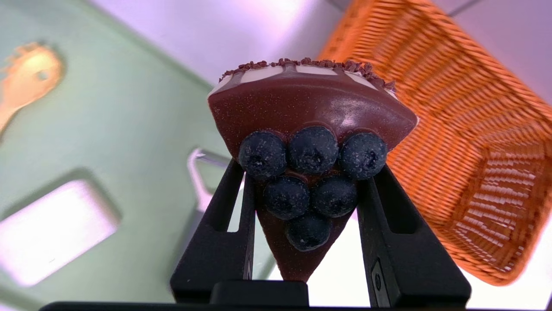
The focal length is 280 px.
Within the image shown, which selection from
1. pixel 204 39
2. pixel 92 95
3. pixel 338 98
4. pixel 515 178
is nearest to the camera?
pixel 338 98

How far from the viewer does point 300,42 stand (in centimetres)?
32.5

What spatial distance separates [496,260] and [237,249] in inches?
13.31

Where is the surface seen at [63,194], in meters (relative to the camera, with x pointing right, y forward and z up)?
(-0.185, 0.239, -0.032)

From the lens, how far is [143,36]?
27.6cm

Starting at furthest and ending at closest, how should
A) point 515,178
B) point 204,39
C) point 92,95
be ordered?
point 515,178, point 204,39, point 92,95

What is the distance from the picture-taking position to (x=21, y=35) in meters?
0.258

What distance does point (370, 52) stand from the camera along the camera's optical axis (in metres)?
0.321

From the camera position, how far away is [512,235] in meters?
0.298

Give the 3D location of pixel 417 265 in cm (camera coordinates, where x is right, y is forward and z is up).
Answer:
(3.1, 6.2, -2.4)

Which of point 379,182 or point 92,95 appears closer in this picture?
point 379,182

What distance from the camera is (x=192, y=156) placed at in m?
0.290

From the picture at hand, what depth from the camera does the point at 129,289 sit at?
274 mm

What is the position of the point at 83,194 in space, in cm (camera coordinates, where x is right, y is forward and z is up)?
(-17.1, 24.3, -3.2)

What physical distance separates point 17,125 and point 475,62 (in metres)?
0.445

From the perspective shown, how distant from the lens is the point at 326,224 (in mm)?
95

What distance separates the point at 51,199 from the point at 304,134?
259mm

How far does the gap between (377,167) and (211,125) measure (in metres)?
0.238

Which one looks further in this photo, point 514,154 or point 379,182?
point 514,154

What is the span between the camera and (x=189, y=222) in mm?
289

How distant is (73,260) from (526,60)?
454mm

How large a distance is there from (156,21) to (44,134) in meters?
0.154
